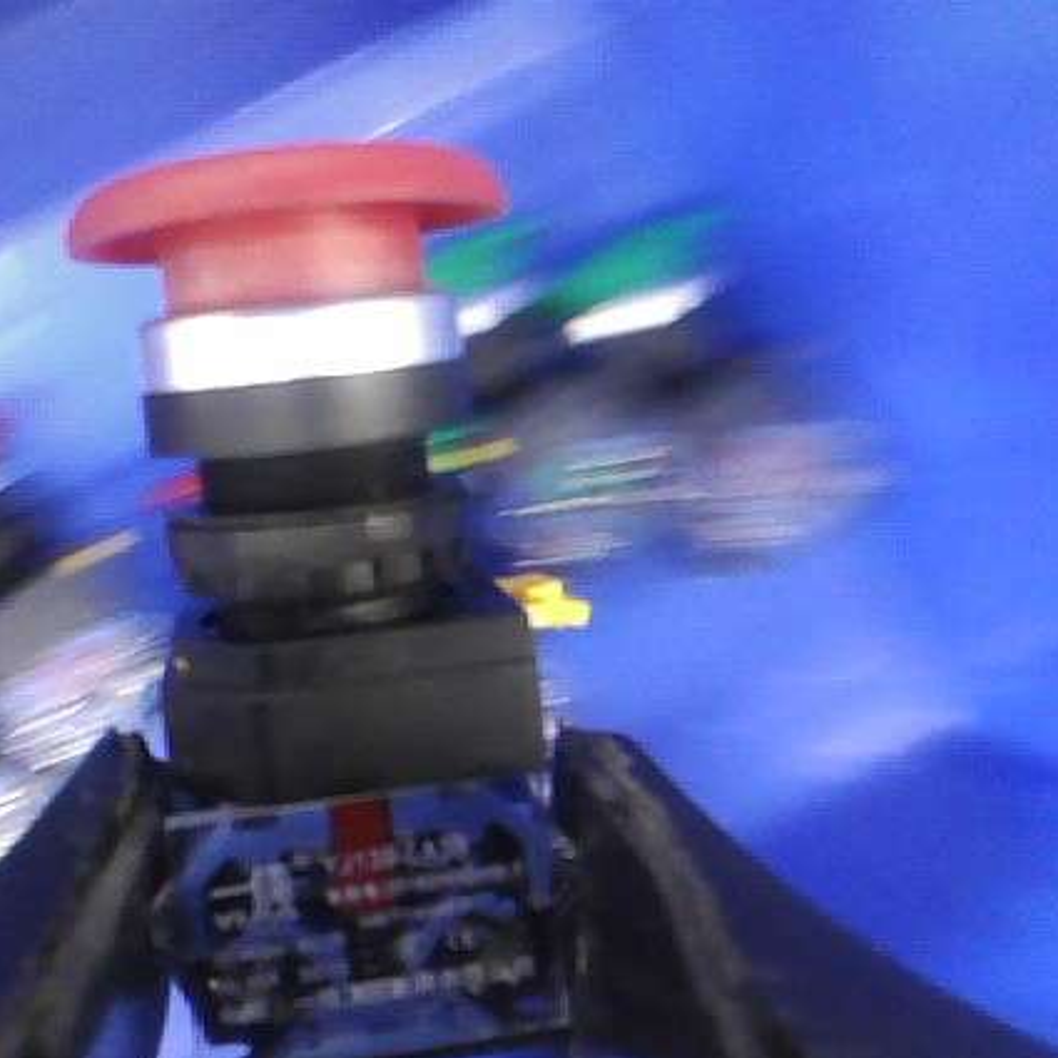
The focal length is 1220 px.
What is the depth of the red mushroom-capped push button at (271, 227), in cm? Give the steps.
True size ≈ 3.7 cm
Edges: (71, 248), (504, 204)
Apparent size = √((504 − 71)² + (248 − 204)²) = 435 px
Depth = focal length × true size / apparent size = 1220 × 3.7 / 435 = 10.4 cm
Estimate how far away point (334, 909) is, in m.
0.102
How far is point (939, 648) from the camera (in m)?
0.279
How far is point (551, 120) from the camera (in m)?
0.305
